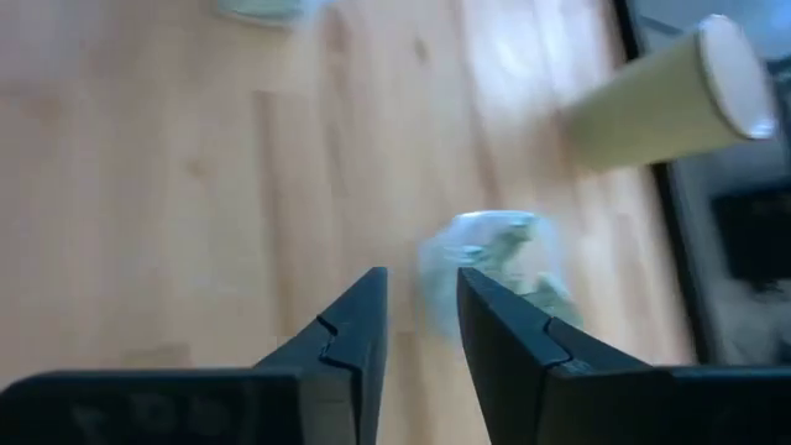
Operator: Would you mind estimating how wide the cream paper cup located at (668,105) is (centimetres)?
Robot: about 8.3 centimeters
